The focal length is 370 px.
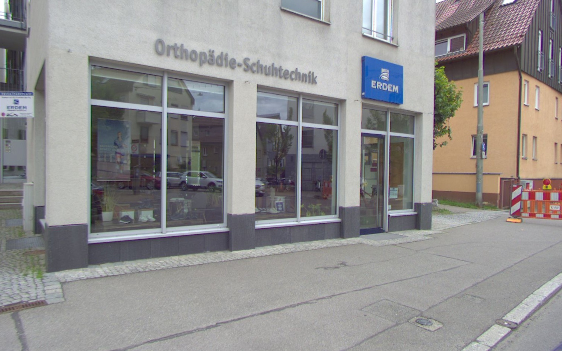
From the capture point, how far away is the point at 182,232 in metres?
6.02

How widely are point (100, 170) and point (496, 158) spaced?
2044 cm

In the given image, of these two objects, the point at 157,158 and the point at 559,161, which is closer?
the point at 157,158

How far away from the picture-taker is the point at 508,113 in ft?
66.5

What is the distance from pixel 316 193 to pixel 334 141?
22.6 feet

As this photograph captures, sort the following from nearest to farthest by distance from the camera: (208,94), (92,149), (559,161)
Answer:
(92,149)
(208,94)
(559,161)

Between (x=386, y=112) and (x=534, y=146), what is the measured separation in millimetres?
16266

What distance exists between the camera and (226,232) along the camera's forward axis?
6550mm

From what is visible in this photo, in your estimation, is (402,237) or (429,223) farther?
(429,223)

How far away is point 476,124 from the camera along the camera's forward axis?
21367 mm

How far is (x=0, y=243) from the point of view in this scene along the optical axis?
614cm

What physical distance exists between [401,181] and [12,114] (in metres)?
9.51

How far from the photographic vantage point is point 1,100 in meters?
7.14

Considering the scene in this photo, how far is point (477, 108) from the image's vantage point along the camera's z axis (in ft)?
70.1

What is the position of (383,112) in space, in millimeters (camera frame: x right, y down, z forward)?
(2787, -1677, 10488)

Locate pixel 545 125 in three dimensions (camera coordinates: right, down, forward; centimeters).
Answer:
(1498, -277, 2258)

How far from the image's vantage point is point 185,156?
40.0 ft

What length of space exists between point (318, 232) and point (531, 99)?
61.6 ft

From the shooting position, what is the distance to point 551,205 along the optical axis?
21.2m

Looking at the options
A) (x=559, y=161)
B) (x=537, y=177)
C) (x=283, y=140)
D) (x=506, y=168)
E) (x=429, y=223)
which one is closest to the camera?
(x=429, y=223)

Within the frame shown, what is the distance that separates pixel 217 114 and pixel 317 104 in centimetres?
354

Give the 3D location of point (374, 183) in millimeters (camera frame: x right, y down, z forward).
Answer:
(2637, 224, 10810)

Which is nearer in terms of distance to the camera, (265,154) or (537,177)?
(265,154)
